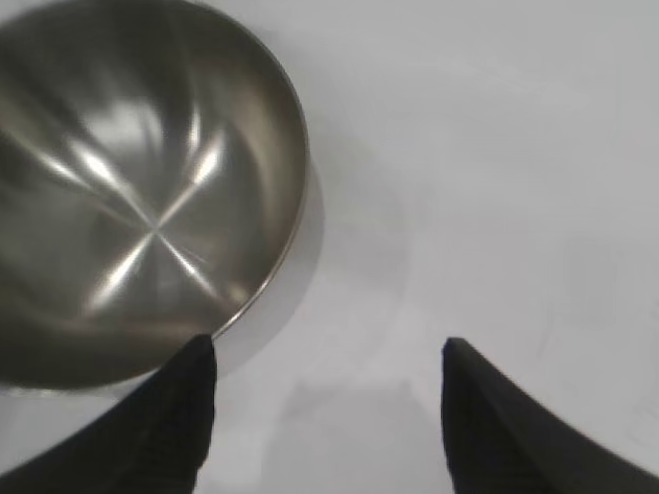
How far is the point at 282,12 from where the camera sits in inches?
16.25

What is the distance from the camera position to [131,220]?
359mm

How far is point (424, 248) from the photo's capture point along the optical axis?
34.2 cm

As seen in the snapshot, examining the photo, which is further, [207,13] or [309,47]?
[309,47]

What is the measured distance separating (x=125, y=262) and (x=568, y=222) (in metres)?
0.285

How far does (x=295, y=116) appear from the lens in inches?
11.47

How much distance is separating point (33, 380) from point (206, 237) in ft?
0.428

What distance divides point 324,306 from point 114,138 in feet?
0.592

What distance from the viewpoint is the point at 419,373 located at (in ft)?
1.040

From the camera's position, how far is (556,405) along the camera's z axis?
0.306 meters

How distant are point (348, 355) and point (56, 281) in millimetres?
188

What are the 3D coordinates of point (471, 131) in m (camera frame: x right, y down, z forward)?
(0.097, -0.080, 0.366)

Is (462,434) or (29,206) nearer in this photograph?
(462,434)

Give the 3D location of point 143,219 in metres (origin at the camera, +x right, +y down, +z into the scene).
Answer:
(-0.124, -0.018, 0.358)

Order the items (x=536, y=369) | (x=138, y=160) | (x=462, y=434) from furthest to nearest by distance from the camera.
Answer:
(x=138, y=160), (x=536, y=369), (x=462, y=434)

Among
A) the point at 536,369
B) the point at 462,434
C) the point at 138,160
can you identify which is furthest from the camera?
the point at 138,160

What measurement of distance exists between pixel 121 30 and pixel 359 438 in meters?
0.278

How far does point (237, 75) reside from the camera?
0.321m

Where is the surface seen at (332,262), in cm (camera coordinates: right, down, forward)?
(0.2, 1.0, 34.3)

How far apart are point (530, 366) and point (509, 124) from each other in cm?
16.1

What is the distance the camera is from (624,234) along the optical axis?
33.5cm

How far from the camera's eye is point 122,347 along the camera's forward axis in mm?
309
